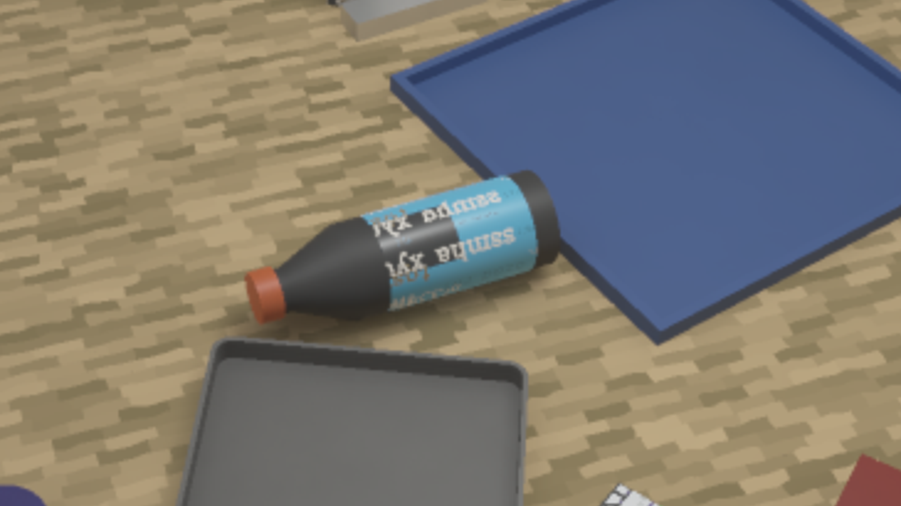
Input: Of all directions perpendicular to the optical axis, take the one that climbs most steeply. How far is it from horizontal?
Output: 45°
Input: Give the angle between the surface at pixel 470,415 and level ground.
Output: 0°
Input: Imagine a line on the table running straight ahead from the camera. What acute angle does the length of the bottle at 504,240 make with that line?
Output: 62°
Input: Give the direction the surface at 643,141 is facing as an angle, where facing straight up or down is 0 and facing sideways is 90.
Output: 0°
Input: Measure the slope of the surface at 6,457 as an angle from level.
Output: 0°
